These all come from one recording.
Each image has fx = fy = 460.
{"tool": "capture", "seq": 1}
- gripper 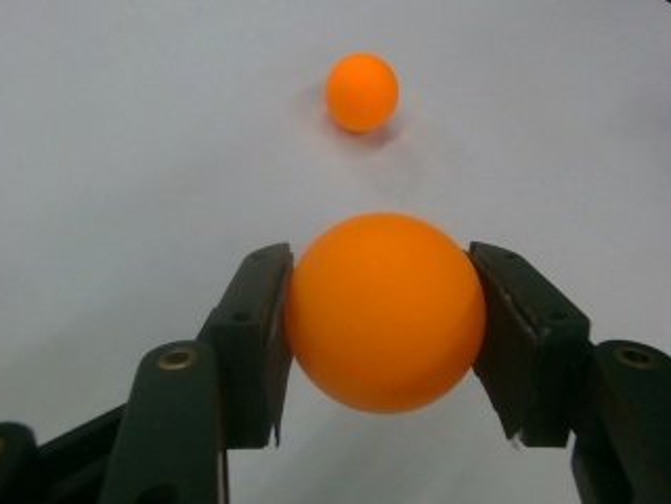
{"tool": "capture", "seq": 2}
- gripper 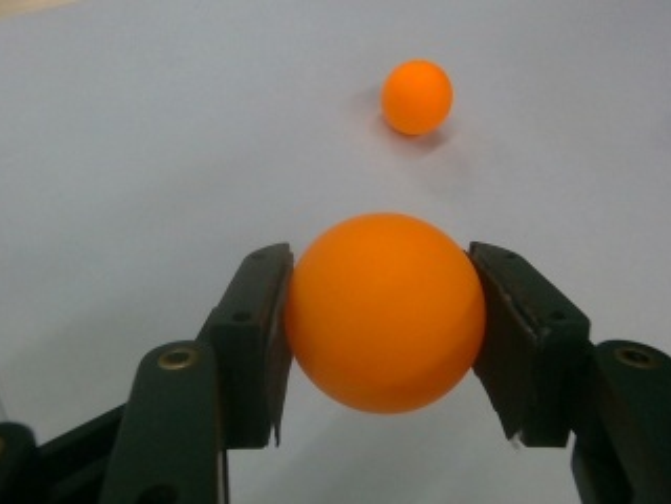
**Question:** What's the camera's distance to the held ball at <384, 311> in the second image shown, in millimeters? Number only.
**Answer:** 70

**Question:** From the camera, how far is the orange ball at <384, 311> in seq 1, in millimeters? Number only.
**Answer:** 69

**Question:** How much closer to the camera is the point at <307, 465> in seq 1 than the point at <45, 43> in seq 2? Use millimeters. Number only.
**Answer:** 104

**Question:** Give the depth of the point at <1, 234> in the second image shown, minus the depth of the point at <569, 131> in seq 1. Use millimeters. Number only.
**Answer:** -90

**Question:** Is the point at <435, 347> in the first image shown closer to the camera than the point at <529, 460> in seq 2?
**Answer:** yes

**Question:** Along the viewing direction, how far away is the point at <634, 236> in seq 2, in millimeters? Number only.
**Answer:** 251

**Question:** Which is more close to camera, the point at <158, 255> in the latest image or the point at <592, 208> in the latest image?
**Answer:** point at <158, 255> in the latest image

